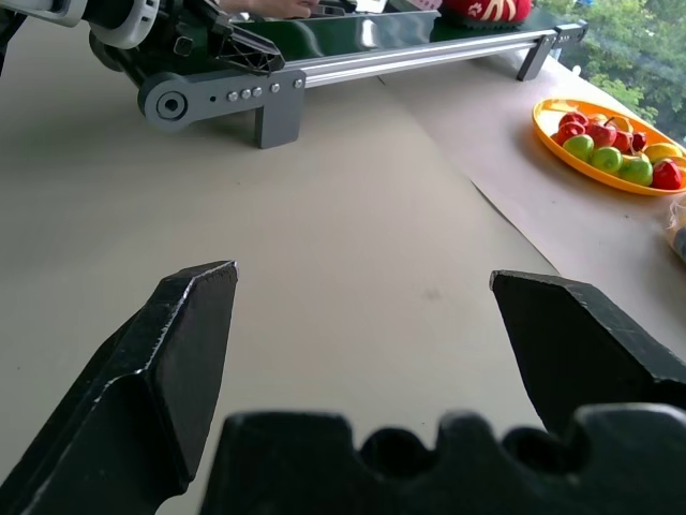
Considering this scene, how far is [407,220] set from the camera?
0.339 metres

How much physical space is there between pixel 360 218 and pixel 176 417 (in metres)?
0.273

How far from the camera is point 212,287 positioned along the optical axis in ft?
0.276

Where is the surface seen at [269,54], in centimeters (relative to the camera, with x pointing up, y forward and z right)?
(14.3, 29.7, -4.8)

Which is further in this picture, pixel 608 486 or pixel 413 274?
pixel 413 274

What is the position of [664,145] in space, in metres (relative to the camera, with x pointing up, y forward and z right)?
(0.125, 0.469, 0.367)

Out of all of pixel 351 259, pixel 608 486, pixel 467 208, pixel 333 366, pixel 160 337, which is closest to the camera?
pixel 608 486

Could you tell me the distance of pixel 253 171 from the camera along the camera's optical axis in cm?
33.6

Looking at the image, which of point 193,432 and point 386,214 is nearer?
point 193,432

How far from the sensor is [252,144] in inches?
14.32

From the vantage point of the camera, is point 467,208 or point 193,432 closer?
point 193,432

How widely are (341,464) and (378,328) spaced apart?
8.31 inches

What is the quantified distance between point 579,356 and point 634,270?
0.353 meters

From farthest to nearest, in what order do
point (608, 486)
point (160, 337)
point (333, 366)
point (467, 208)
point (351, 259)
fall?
point (467, 208) > point (351, 259) > point (333, 366) > point (160, 337) > point (608, 486)

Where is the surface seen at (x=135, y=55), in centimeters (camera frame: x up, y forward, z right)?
(13.4, 27.8, -13.4)

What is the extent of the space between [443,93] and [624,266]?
0.297 metres

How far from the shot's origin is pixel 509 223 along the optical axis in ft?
1.209

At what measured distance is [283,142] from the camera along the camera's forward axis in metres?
0.372

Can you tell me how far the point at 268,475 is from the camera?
4.4 centimetres

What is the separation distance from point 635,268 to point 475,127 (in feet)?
0.750

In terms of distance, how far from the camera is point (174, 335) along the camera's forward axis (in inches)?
2.58

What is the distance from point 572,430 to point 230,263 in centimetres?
7.6

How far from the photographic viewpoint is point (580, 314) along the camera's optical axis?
71 mm
